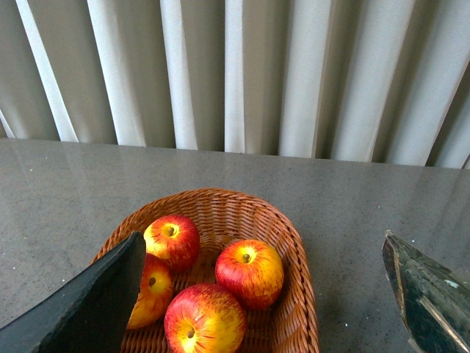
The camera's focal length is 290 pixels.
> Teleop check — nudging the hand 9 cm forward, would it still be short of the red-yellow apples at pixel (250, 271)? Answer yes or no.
yes
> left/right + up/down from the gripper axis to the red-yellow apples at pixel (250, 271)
right: 0.8 cm; down: 15.4 cm
